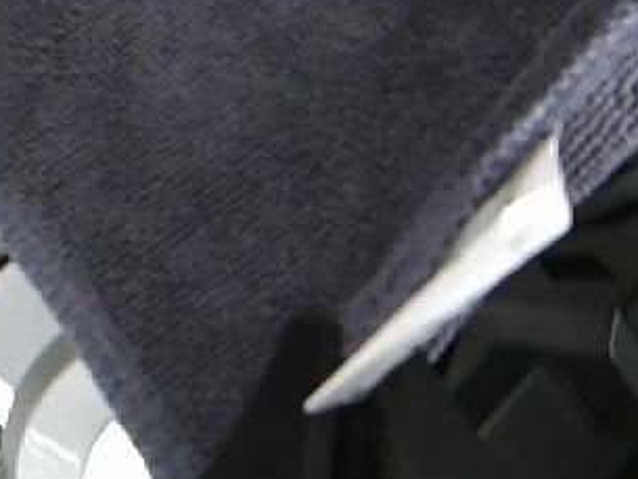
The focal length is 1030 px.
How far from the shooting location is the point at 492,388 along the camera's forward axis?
1.336 ft

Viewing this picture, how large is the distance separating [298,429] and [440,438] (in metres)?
0.013

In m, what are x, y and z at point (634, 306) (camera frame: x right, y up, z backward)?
(0.099, -0.021, -0.326)

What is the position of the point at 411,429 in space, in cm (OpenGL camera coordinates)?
(0.8, -1.7, -9.4)

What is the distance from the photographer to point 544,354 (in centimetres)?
39.0

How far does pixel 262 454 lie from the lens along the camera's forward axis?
9.0 cm

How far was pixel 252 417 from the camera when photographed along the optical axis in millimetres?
96

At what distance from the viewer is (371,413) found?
9.8 centimetres

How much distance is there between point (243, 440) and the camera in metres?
0.092

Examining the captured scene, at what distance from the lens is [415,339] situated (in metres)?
0.103

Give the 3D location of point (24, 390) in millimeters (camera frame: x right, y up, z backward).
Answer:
(-146, -74, -530)

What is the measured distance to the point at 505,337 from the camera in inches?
16.42

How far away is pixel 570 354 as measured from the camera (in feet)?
1.203
